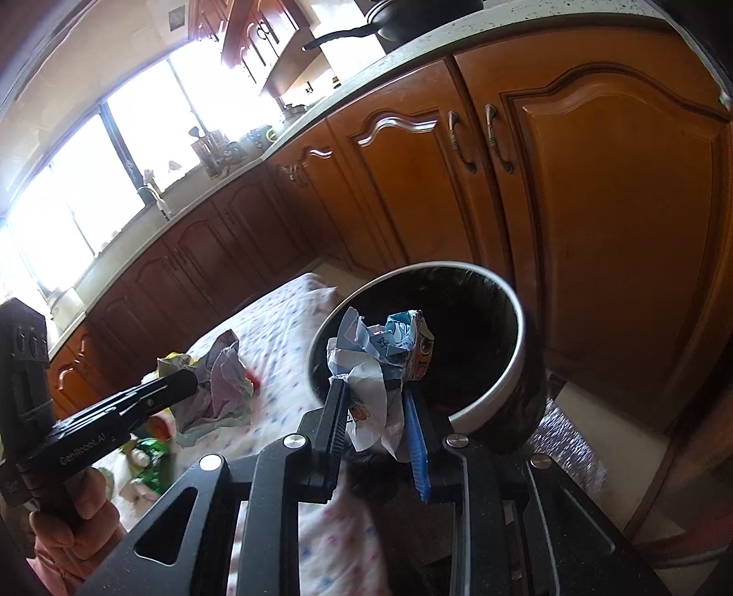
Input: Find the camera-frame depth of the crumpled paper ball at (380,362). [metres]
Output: About 0.124 metres
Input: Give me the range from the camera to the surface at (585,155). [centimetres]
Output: About 23.6 centimetres
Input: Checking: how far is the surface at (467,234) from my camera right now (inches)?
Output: About 21.3 inches
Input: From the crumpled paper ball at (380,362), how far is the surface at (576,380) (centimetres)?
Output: About 63.0 centimetres
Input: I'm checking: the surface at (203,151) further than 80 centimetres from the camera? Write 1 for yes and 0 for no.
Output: 1
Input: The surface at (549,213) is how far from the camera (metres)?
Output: About 0.349 metres
